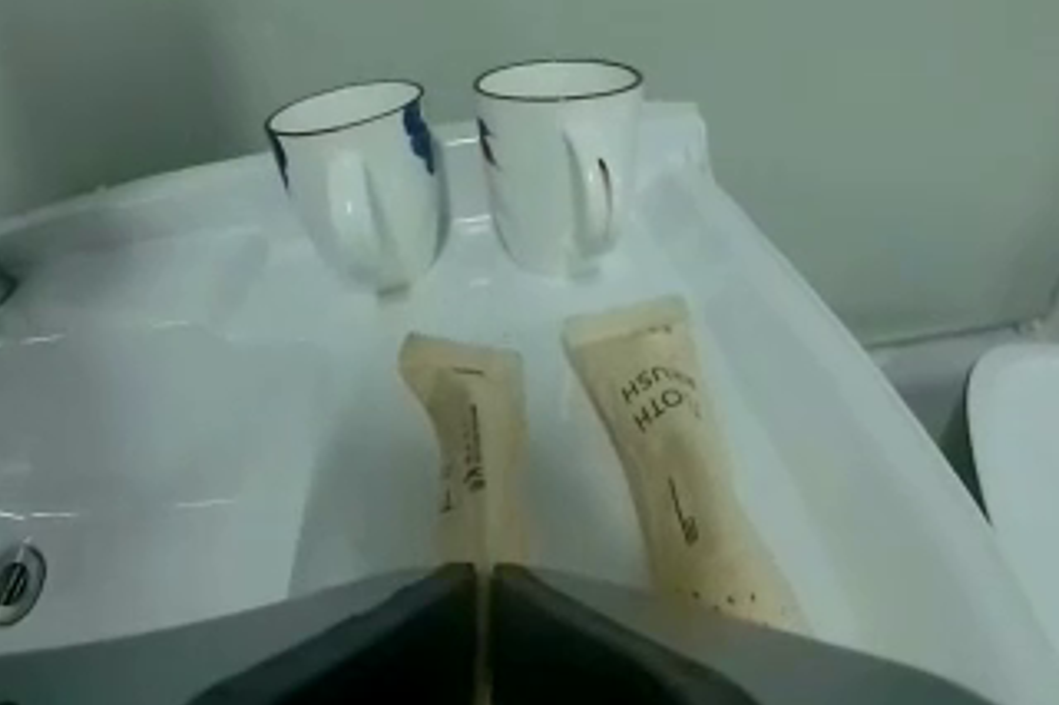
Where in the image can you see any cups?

564,157

